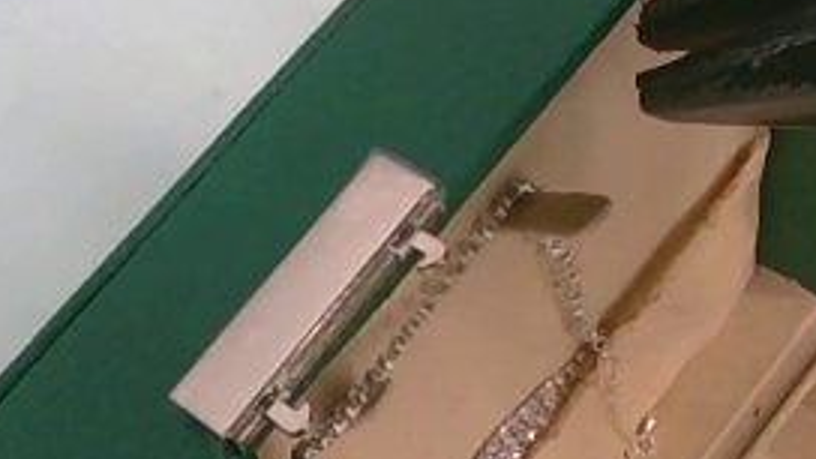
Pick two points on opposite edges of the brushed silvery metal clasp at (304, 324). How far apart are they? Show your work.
Real span ≈ 3.4 cm
Edges: (213, 433), (431, 174)
Span in pixels = √((431 − 213)² + (433 − 174)²) = 339 px
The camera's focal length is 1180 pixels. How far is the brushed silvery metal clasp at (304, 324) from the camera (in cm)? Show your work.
Depth = focal length × real span / span in pixels = 1180 × 3.4 / 339 = 11.8 cm
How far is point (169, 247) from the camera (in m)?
0.125
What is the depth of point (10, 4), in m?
0.378
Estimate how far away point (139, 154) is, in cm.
36.2
